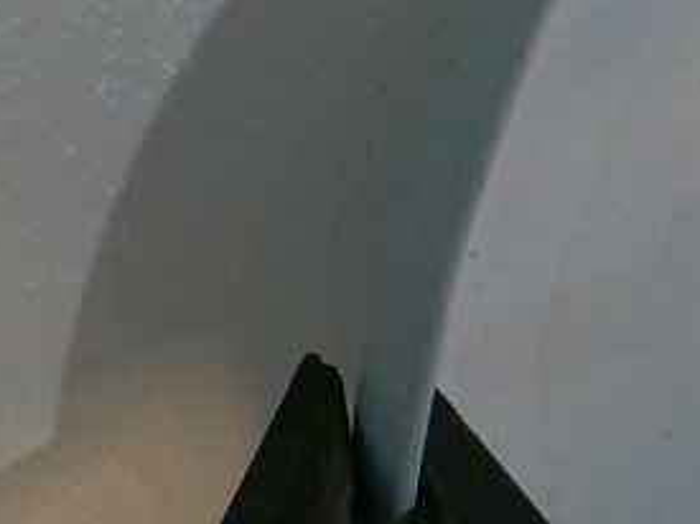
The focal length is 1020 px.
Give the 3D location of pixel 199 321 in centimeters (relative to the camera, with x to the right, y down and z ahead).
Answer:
(-1.6, 0.6, 10.9)

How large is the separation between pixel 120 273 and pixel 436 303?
3.4cm

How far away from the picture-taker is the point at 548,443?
0.410 feet

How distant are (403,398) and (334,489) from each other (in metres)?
0.012

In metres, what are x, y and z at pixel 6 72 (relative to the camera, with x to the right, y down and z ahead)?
(-0.033, -0.018, 0.093)

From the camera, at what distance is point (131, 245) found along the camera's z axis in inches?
4.09

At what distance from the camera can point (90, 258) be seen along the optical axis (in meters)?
0.102

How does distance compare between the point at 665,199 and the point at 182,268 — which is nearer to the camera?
the point at 182,268

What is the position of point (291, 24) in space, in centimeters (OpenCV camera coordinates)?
(-0.6, -2.5, 10.6)

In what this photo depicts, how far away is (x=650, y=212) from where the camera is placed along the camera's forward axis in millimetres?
126

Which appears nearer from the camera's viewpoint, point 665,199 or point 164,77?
point 164,77

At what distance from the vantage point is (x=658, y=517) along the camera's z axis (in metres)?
0.141

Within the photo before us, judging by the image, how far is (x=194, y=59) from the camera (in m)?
0.102

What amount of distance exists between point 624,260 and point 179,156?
0.183 ft

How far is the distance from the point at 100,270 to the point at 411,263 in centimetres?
3.2

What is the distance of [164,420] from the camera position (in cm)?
11.0

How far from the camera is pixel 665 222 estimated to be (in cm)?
12.8

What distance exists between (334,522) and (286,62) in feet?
0.166

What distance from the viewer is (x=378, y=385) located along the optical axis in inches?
3.63

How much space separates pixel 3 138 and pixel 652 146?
7.5 cm
